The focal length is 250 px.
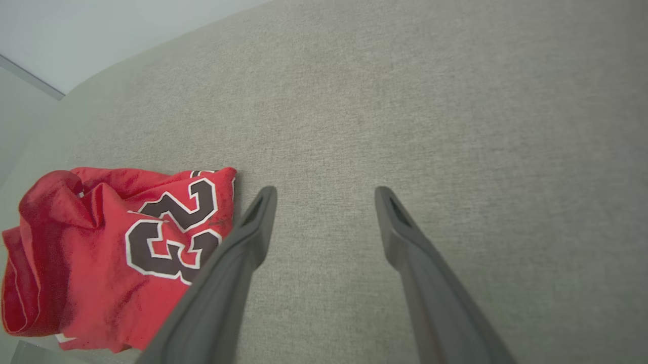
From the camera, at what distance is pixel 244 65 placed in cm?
29.6

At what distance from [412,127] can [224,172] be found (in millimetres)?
155

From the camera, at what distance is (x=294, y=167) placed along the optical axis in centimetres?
20.5

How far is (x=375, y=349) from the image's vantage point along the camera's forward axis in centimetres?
14.6

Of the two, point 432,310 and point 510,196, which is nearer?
point 432,310

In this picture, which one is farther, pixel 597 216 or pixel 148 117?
pixel 148 117

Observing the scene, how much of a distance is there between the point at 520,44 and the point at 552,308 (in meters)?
0.190

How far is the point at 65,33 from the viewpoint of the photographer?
63.0 centimetres

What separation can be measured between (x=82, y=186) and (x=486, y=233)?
0.334 meters

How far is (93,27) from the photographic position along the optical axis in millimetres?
613

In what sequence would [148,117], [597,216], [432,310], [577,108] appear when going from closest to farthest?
1. [432,310]
2. [597,216]
3. [577,108]
4. [148,117]

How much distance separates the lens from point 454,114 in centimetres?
18.1

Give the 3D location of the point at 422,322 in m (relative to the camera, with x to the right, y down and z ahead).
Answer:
(0.026, 0.038, 0.064)

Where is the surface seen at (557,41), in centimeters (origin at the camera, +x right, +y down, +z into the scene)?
(18.0, -10.6, 18.1)

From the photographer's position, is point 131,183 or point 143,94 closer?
point 131,183

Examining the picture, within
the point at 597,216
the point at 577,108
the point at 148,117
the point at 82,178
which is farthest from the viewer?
the point at 148,117

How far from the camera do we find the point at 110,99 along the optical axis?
0.394m

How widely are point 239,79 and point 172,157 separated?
0.375 ft

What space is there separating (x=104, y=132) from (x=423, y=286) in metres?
0.443

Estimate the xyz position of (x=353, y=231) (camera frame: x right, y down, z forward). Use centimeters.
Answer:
(2.1, 3.6, 17.2)

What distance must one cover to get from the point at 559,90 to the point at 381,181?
0.453ft

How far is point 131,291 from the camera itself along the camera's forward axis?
0.602 feet

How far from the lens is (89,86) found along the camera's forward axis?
496mm
